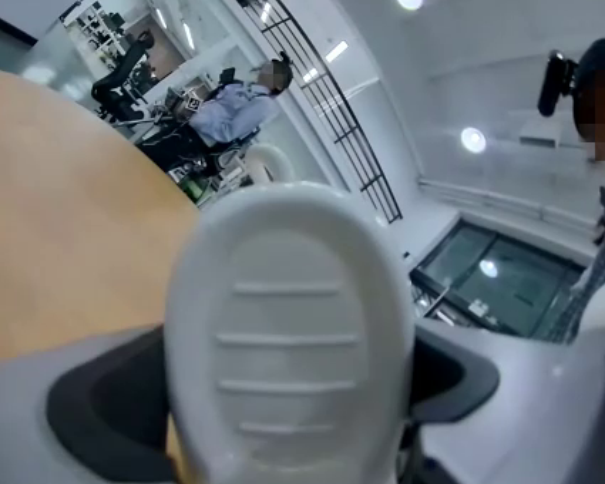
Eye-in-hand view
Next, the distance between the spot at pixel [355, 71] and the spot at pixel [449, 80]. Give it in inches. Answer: 77.0
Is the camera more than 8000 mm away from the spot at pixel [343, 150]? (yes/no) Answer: no
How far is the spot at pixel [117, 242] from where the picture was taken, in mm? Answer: 244
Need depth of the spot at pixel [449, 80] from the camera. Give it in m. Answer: 2.321
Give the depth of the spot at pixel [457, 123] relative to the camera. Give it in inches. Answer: 107.6
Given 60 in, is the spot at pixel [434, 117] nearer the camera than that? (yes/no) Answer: no
